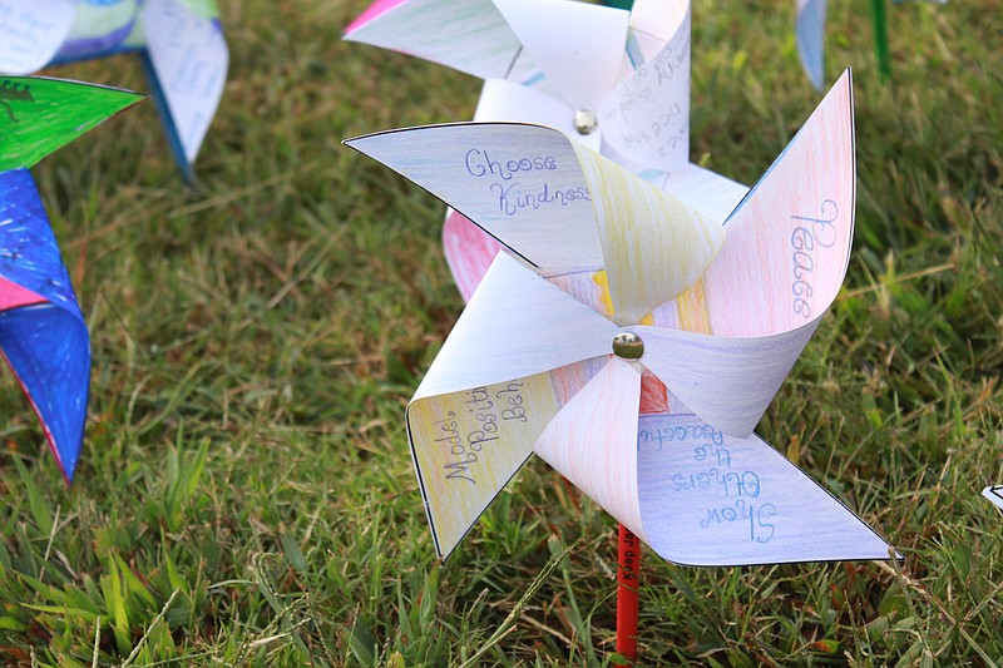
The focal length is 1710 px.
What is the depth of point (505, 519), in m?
0.675
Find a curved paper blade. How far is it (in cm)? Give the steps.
Pixel: (493, 391)
Endpoints: (438, 552), (548, 283)
Size in the image = sqrt((548 - 438)^2 + (552 - 283)^2) = 291 px
Real size ≈ 9.5 cm
Depth = focal length * real size / size in the image = 1710 * 9.5 / 291 = 55.8 cm
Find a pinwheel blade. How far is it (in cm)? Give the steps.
Pixel: (765, 278)
Endpoints: (697, 414), (848, 73)
Size in the image = sqrt((848 - 697)^2 + (414 - 73)^2) = 373 px
Real size ≈ 11.8 cm
Depth = focal length * real size / size in the image = 1710 * 11.8 / 373 = 54.1 cm
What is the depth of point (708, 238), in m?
0.555
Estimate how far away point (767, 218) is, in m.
0.551
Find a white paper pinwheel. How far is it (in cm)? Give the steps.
Pixel: (655, 331)
Endpoints: (369, 135), (888, 549)
Size in the image = sqrt((888 - 369)^2 + (549 - 135)^2) = 664 px
Real size ≈ 21.4 cm
Depth = focal length * real size / size in the image = 1710 * 21.4 / 664 = 55.1 cm
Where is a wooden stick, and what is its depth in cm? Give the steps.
Pixel: (627, 593)
Endpoints: (628, 529), (631, 662)
Size in the image = sqrt((631 - 628)^2 + (662 - 529)^2) = 133 px
Real size ≈ 4.6 cm
Depth = focal length * real size / size in the image = 1710 * 4.6 / 133 = 59.1 cm
